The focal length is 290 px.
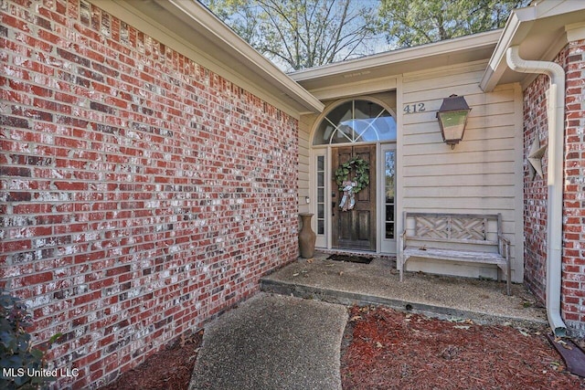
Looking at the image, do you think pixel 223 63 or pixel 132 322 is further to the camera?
pixel 223 63

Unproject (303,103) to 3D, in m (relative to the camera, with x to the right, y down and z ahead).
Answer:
(0.18, -1.41, 4.41)

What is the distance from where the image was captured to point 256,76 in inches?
132

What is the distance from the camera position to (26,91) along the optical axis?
5.11ft

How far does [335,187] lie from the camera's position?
204 inches

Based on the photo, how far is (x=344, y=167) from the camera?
5.05m

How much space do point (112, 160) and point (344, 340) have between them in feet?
7.73

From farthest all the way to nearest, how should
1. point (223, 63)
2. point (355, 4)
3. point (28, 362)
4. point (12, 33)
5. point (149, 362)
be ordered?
point (355, 4), point (223, 63), point (149, 362), point (12, 33), point (28, 362)

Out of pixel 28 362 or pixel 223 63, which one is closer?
pixel 28 362

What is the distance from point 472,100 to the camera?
3793mm

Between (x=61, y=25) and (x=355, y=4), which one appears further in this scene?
(x=355, y=4)

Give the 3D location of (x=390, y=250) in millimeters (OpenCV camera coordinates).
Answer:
(1618, 918, 4707)

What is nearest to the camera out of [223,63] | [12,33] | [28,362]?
[28,362]

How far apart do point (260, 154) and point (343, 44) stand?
7924 millimetres

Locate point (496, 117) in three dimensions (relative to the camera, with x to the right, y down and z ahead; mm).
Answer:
(2628, -999, 3678)

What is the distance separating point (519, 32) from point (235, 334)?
11.9 ft

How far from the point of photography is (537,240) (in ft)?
10.0

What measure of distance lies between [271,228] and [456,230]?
251cm

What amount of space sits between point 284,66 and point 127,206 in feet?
31.6

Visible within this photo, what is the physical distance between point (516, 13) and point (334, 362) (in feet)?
10.5

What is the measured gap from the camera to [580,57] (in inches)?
95.5

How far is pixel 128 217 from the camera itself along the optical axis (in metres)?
2.08

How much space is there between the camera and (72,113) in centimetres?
176
